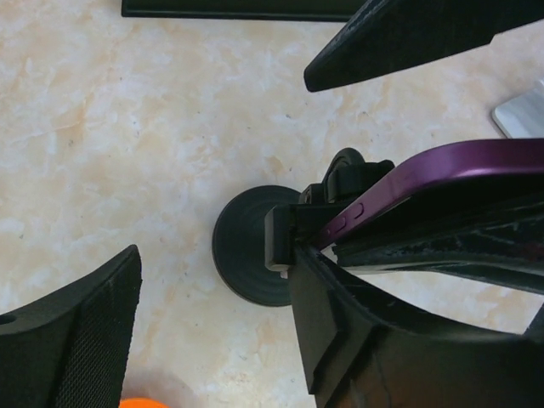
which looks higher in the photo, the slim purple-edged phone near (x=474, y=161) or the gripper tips The slim purple-edged phone near (x=474, y=161)
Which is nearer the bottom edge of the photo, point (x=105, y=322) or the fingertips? Point (x=105, y=322)
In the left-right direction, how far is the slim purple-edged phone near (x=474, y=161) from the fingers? Right 4.9 centimeters
